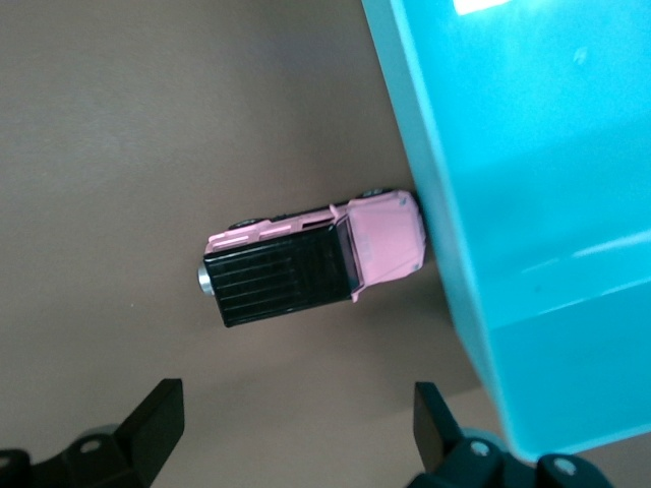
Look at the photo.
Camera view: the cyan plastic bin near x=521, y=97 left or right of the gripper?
The cyan plastic bin near x=521, y=97 is positioned to the gripper's right.

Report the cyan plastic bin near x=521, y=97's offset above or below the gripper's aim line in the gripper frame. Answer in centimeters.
The up/down move of the end effector in its own frame that lines it up with the cyan plastic bin near x=521, y=97 is 13.8 centimeters up.

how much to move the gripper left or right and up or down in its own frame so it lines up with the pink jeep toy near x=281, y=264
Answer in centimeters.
To center the pink jeep toy near x=281, y=264 on the tool axis, the gripper moves 1.3 centimeters to the left and 4.5 centimeters up.

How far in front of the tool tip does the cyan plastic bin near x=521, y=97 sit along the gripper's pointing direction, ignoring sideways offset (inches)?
The approach depth from the fingertips to the cyan plastic bin near x=521, y=97 is about 3.1 inches.

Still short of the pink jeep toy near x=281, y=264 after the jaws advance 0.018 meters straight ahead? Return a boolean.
True

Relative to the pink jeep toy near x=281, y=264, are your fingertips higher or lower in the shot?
The fingertips are lower in the shot.

